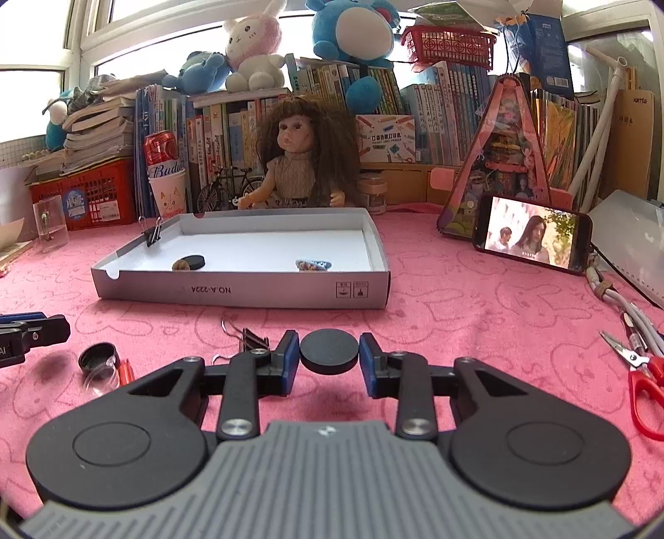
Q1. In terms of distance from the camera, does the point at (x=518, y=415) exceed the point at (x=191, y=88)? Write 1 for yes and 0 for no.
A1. 0

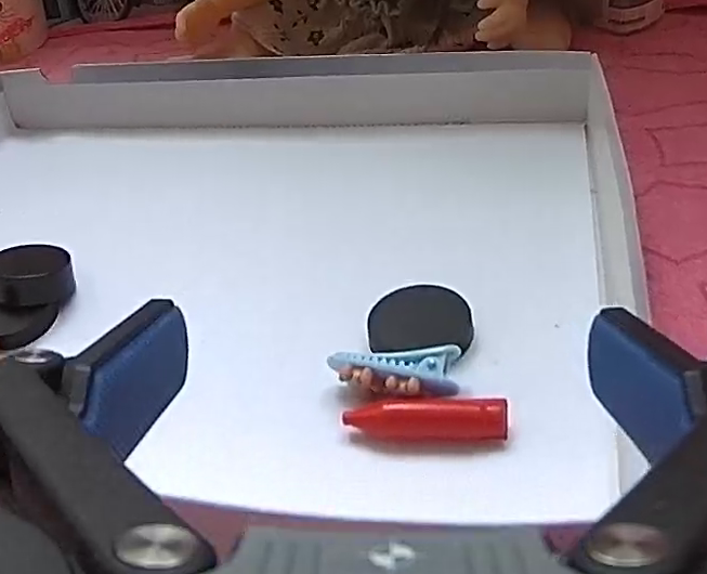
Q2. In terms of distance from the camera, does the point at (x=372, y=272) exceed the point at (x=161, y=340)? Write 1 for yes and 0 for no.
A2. 1

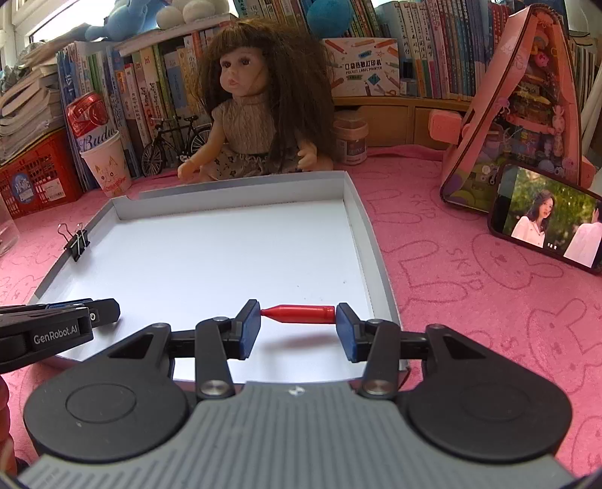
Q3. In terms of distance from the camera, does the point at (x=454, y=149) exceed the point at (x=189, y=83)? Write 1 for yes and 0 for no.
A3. 0

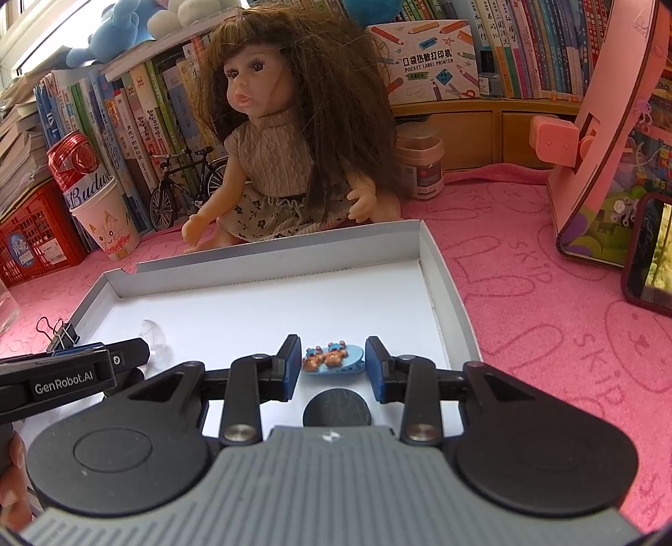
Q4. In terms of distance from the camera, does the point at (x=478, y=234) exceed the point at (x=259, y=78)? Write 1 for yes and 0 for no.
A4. 1

